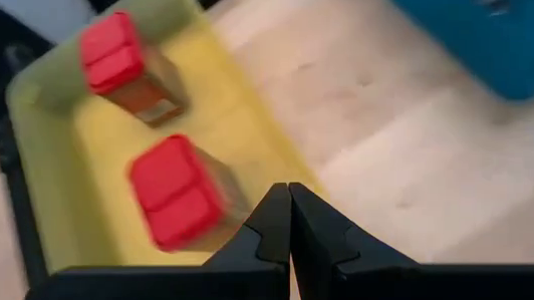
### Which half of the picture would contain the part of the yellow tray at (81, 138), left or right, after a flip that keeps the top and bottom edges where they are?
right

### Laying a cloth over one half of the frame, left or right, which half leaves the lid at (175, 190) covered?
left

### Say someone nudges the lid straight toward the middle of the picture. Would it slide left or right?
right

